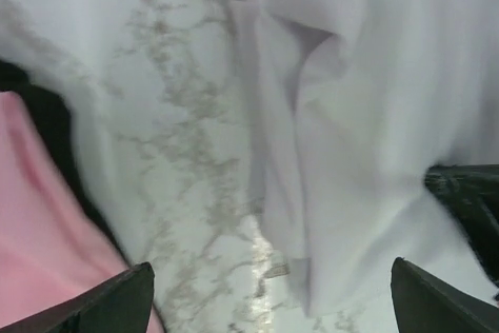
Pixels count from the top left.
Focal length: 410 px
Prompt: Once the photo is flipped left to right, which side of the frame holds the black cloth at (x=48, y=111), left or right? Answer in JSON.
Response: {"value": "right"}

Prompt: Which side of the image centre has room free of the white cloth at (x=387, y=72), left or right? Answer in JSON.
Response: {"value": "left"}

